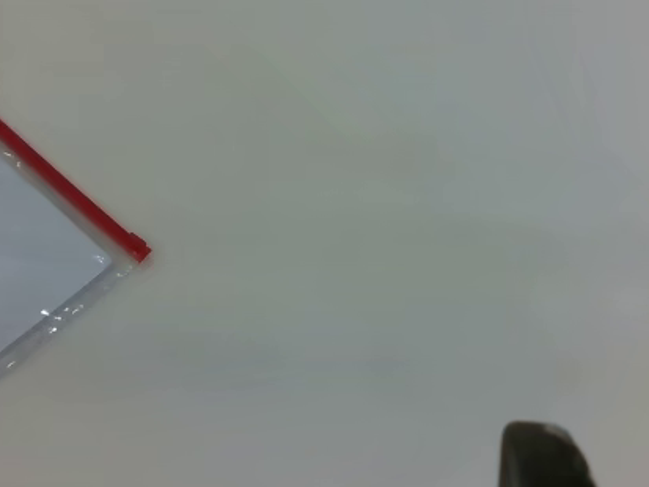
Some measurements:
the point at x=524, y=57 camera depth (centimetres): 63.6
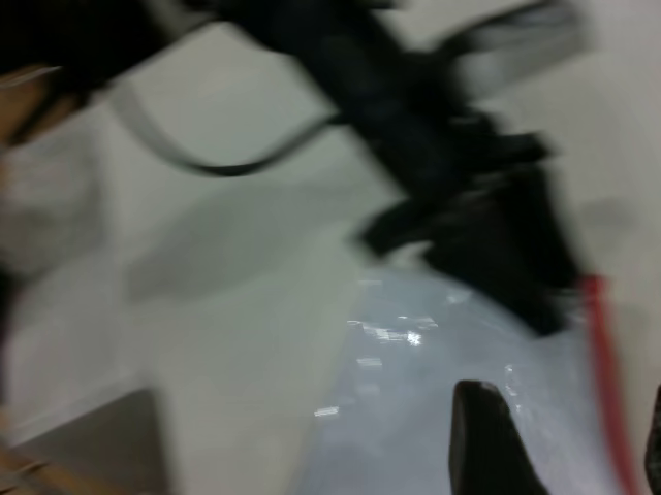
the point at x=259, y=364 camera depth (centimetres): 49.6
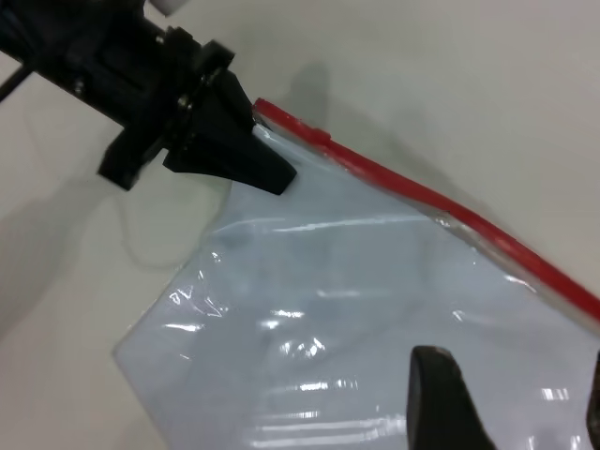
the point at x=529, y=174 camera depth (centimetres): 32.3
